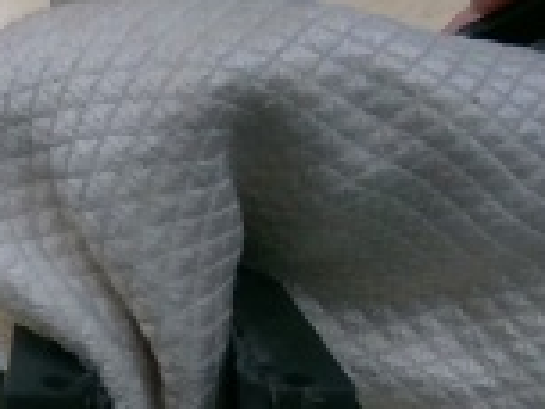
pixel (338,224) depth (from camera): 93 millimetres
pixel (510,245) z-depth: 94 millimetres
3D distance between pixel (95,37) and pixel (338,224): 34 millimetres
